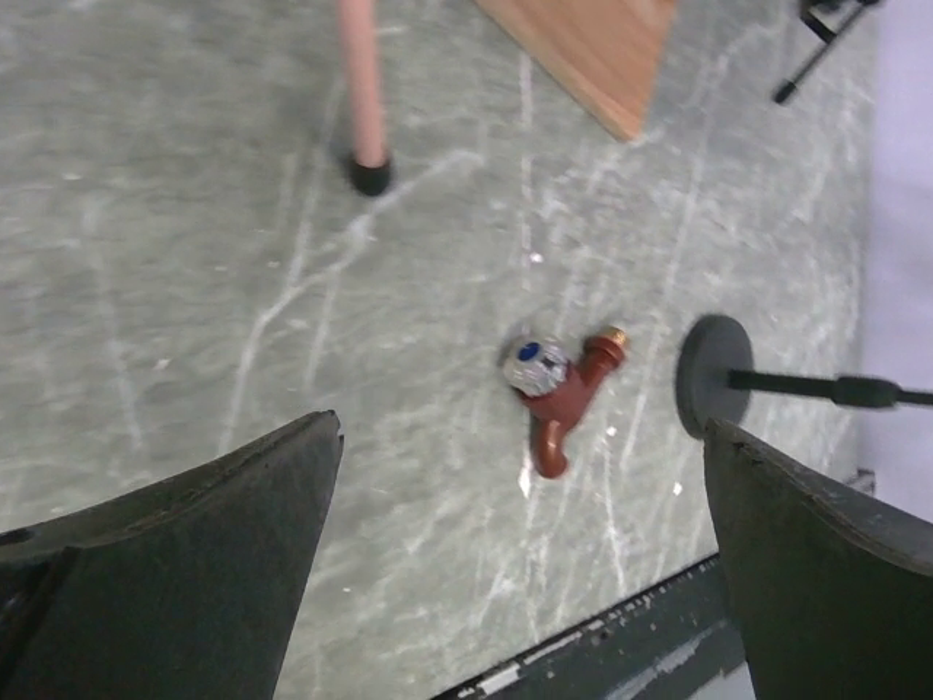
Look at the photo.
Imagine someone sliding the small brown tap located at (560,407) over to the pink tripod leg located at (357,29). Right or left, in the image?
left

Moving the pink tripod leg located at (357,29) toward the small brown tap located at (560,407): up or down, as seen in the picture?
down

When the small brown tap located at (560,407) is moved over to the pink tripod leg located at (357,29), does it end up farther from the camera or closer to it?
closer

